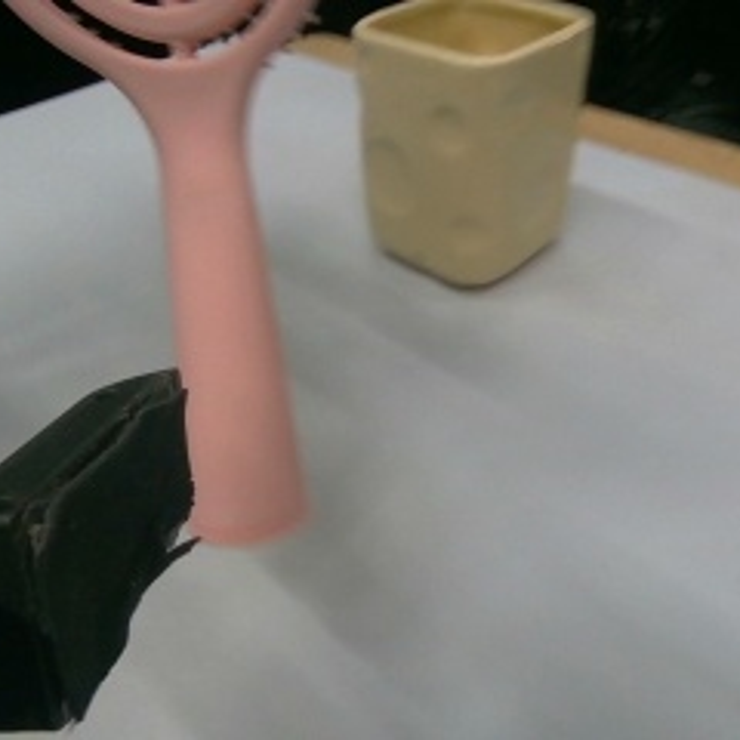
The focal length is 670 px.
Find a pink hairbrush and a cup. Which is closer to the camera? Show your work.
Pink hairbrush: at (183, 53), depth: about 15.1 cm
Cup: at (473, 66), depth: about 25.0 cm
Comparison: 15.1 < 25.0
Closer: pink hairbrush
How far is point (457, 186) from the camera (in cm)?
28.5
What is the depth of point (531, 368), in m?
0.288
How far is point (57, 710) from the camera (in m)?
0.065
